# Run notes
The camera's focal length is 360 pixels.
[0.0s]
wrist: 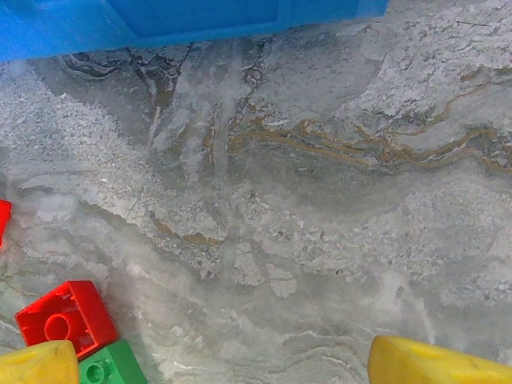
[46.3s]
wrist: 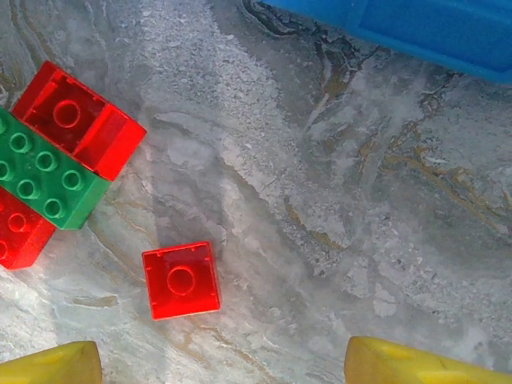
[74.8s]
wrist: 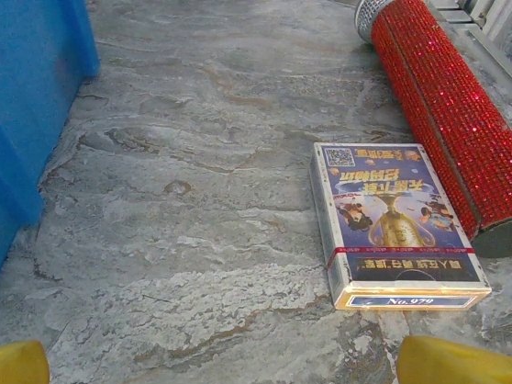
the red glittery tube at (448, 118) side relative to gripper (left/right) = Right
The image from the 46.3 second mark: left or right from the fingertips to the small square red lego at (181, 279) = Left
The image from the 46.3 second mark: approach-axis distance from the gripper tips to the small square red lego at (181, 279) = 0.069 metres
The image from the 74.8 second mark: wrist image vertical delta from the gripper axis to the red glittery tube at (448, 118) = 0.041 metres up
